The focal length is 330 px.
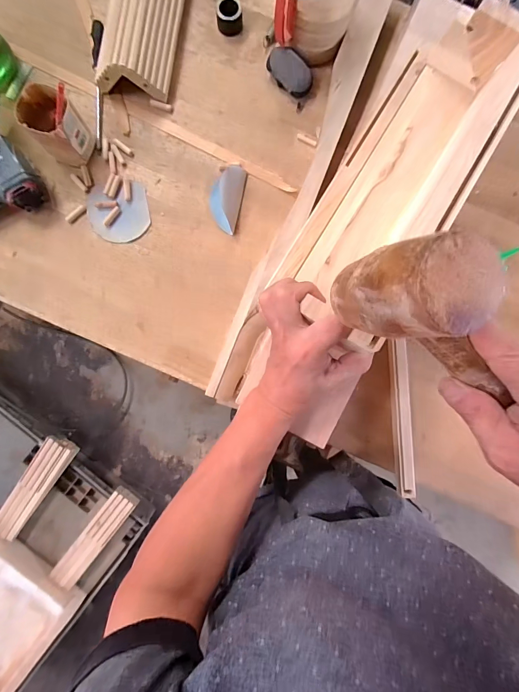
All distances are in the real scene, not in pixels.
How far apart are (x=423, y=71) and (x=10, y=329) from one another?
1548mm

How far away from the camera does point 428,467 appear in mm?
624

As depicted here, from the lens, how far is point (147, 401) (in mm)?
1338

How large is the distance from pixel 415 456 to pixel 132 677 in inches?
22.54

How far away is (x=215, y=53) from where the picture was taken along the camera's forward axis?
61.8 cm

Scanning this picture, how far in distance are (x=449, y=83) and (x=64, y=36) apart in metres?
0.714

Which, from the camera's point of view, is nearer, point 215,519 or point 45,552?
point 215,519

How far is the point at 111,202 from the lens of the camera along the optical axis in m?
0.602

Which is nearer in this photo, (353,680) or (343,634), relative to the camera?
(353,680)

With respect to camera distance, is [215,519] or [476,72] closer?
[215,519]

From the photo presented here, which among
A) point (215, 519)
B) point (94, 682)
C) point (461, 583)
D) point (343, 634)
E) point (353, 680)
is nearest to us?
point (353, 680)

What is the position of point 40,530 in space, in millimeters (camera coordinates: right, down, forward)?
(-748, 630, 1130)

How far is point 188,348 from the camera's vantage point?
0.593m

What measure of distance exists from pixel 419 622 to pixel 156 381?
1.213m

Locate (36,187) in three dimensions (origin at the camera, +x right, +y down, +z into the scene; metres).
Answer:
(-0.380, -0.270, 0.565)

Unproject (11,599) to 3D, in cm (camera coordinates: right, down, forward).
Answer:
(-80.1, 81.8, 107.1)

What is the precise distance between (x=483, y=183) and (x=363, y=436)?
20.51 inches

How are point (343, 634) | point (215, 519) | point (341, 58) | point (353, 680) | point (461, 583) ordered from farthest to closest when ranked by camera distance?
point (341, 58)
point (215, 519)
point (461, 583)
point (343, 634)
point (353, 680)

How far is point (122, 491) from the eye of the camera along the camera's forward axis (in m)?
1.131

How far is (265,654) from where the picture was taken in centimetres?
19.6

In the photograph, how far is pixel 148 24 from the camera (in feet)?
1.859

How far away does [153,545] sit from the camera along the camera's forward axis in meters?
0.311

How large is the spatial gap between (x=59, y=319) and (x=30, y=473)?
0.806 m
